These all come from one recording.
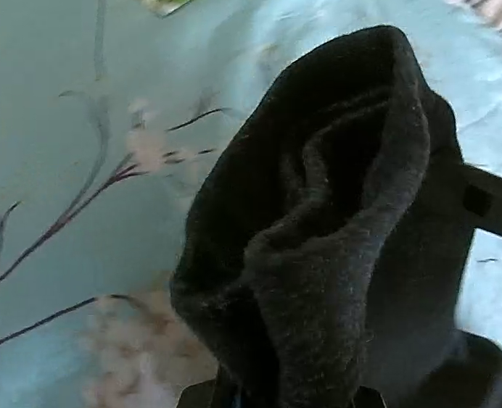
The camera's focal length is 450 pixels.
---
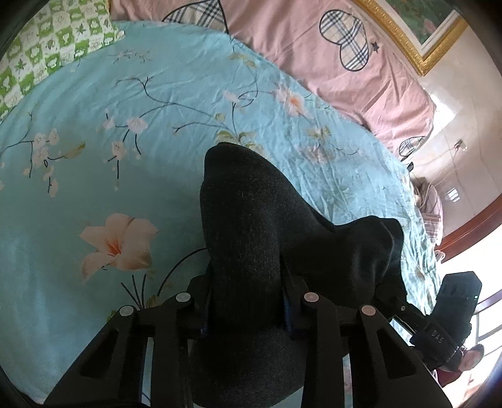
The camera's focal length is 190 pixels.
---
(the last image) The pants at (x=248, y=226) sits ten centimetres from the camera.
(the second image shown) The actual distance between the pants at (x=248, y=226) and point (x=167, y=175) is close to twelve centimetres.
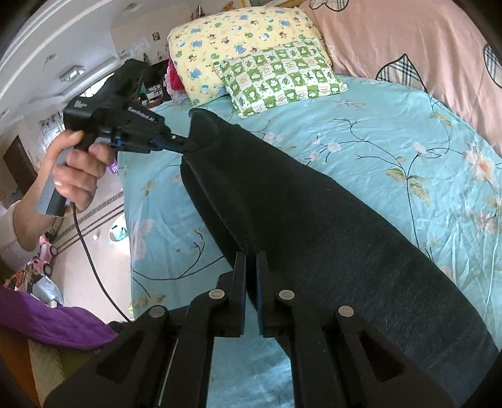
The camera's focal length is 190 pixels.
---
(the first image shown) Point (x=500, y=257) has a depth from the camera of thirty-seven centimetres.
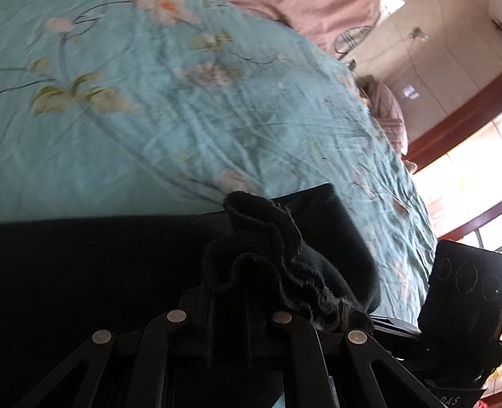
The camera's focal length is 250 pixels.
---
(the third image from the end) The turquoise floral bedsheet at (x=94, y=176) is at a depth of fourteen centimetres.
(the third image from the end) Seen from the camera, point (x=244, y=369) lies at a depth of six centimetres.
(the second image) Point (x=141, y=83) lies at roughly twenty-two centimetres from the camera.
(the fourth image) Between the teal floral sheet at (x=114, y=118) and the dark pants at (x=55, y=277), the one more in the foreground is the dark pants.
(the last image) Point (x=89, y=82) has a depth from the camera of fourteen centimetres.
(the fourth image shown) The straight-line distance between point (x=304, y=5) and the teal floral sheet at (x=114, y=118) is sixty centimetres.
